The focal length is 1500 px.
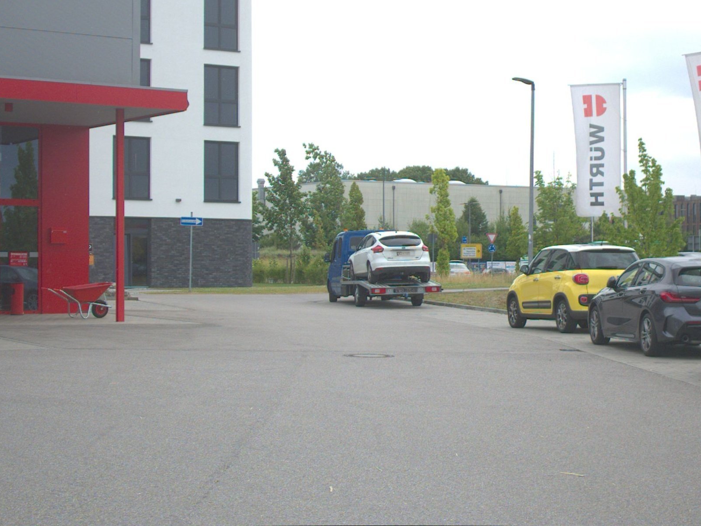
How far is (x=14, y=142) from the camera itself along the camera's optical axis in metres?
31.6

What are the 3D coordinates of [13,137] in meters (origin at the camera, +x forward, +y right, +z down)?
(31.54, -7.05, -2.61)

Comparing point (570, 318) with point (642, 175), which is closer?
point (570, 318)

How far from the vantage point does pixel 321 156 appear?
68.0m

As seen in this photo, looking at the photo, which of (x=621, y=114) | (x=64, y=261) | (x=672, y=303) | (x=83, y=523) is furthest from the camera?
(x=621, y=114)

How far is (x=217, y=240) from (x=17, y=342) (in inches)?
1591

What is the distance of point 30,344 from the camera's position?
22.0m

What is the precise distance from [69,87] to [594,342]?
34.2ft

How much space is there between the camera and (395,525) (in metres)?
8.15

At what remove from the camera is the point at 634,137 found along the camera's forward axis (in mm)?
44117

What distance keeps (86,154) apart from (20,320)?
6.03 meters

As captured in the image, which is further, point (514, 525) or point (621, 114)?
point (621, 114)

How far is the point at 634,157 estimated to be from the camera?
145ft

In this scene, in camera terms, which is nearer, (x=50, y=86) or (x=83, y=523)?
(x=83, y=523)

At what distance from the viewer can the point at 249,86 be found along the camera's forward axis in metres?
63.9

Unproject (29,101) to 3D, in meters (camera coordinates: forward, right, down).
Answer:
(27.66, -5.89, -2.95)

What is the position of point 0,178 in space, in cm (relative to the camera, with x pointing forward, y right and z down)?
(3526, -820, -197)

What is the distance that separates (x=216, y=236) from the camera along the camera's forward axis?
6288cm

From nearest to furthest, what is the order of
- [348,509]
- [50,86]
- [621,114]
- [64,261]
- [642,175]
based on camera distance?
[348,509], [50,86], [64,261], [642,175], [621,114]

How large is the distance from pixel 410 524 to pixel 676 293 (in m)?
13.9

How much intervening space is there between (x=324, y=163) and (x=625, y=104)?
25.3 meters

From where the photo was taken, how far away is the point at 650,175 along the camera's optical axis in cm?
3975

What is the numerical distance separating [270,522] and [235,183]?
5566 centimetres
